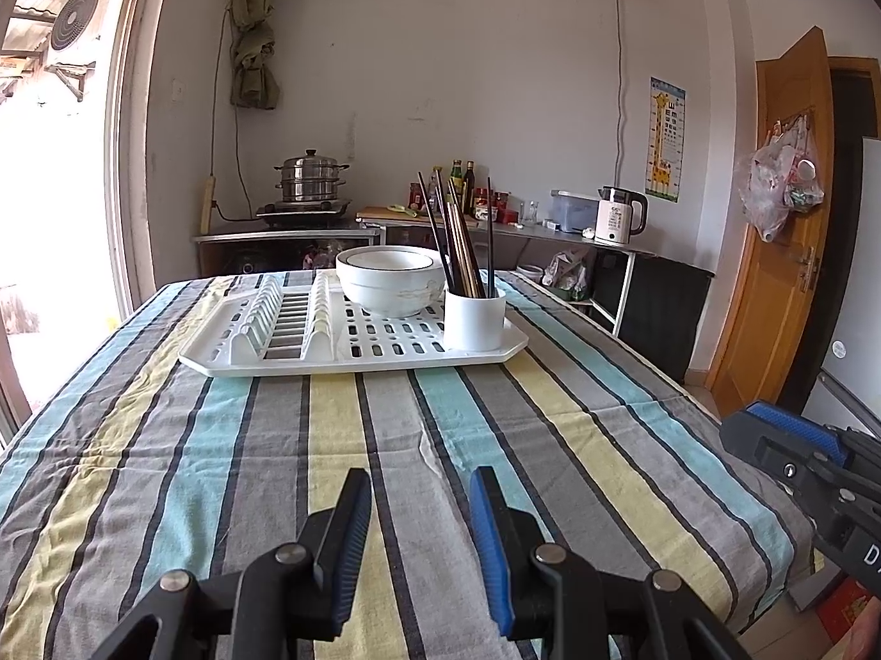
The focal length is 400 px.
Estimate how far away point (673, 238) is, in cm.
174.3
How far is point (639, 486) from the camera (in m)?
0.263
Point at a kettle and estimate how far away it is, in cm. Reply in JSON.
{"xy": [614, 227], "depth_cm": 131.7}
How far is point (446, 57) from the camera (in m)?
1.362
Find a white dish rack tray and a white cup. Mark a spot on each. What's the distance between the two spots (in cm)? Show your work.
White dish rack tray: pixel (265, 331), depth: about 43.5 cm
White cup: pixel (475, 322), depth: about 41.0 cm
Offset in the image plane: about 23.9 cm
Depth offset = 43.5 - 41.0 = 2.5 cm
Straight-line distance = sqrt(offset in the image plane^2 + depth offset^2) = sqrt(23.9^2 + 2.5^2) = 24.0 cm
